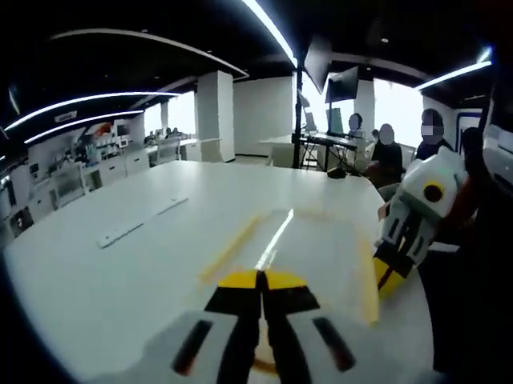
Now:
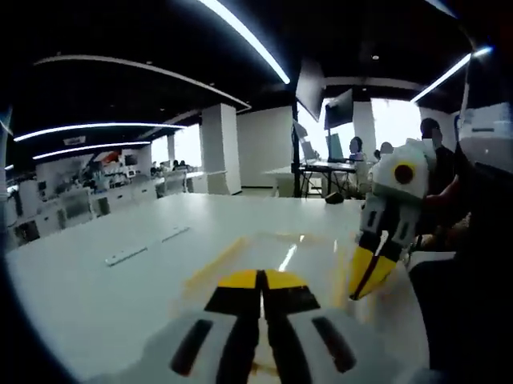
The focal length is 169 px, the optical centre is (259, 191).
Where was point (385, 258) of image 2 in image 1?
moved
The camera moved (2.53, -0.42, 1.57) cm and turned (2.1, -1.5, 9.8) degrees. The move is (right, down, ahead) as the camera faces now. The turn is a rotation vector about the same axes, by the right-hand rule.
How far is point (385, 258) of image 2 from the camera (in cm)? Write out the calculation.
Same point in image 1: it moved, so can't triangulate
Depth ≈ 11.8 cm
